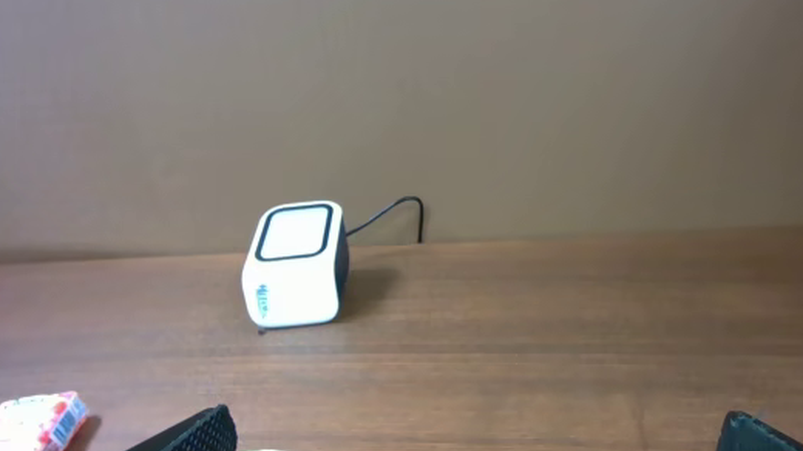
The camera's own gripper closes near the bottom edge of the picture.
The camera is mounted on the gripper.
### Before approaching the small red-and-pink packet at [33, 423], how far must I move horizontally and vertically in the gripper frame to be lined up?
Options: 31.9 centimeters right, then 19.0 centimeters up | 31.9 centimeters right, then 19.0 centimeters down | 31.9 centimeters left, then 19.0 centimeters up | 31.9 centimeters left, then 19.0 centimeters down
31.9 centimeters left, then 19.0 centimeters down

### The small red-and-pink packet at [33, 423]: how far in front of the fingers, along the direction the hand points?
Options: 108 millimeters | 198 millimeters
198 millimeters

